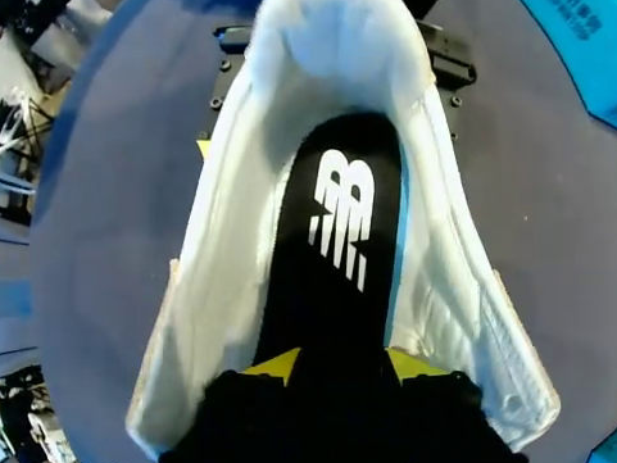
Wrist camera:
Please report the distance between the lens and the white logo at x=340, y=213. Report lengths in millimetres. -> 113 mm
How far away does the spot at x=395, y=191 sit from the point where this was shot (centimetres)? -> 10.6 cm
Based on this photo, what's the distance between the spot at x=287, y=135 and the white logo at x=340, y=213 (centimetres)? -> 4.0 cm
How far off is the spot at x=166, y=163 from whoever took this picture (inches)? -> 6.9 in
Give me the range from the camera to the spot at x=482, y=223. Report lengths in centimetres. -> 14.9 cm
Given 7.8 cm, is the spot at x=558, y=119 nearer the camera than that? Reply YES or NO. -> NO
